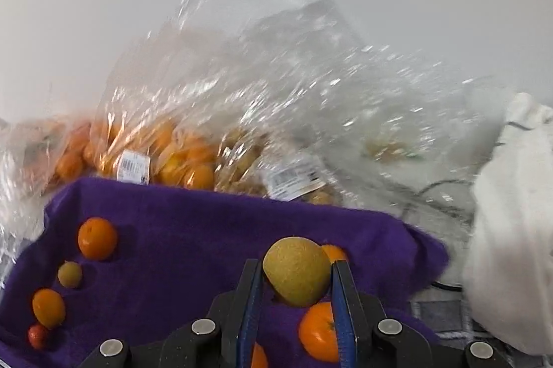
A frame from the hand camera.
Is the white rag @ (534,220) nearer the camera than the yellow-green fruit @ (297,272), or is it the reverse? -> the yellow-green fruit
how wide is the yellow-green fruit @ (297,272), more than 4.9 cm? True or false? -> false
